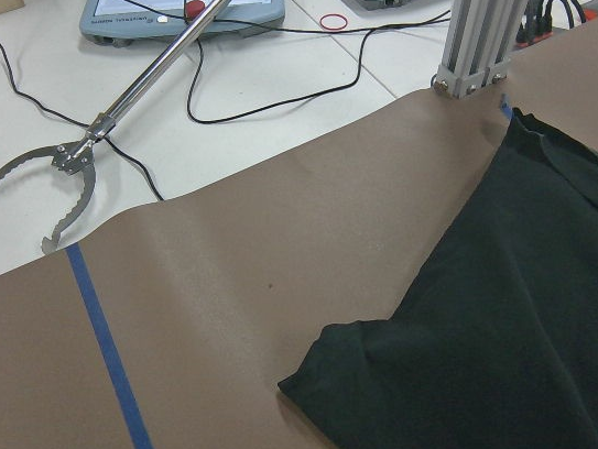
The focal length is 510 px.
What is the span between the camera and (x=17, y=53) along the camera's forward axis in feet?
2.465

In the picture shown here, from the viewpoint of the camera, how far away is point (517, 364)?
333 millimetres

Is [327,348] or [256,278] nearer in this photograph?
[327,348]

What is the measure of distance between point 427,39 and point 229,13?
28.5 centimetres

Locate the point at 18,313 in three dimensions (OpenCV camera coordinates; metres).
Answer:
(-0.205, 0.065, 0.378)

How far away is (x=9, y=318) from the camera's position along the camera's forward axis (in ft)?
1.233

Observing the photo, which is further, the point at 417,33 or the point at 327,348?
the point at 417,33

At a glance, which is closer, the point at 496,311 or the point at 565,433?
the point at 565,433

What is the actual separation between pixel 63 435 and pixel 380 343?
0.692 ft

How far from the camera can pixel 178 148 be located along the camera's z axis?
2.037 feet

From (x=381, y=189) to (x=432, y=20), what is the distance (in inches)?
17.50

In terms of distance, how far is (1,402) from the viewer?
34.0 cm

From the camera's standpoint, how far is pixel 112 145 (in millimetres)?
626

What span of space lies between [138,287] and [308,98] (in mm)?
376

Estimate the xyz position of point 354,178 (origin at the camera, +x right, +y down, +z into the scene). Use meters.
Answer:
(0.047, -0.039, 0.439)

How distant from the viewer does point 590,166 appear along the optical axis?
1.403 feet

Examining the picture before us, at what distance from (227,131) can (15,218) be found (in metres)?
0.257

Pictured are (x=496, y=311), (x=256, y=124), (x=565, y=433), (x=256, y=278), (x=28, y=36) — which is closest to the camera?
(x=565, y=433)

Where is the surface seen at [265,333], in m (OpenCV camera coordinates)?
(-0.023, 0.077, 0.360)

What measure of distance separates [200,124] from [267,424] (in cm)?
41.9

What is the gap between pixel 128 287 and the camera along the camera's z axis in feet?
1.269

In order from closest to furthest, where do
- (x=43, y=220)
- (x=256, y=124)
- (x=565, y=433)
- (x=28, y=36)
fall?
(x=565, y=433) < (x=43, y=220) < (x=256, y=124) < (x=28, y=36)

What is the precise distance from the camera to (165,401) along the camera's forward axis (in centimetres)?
33.6
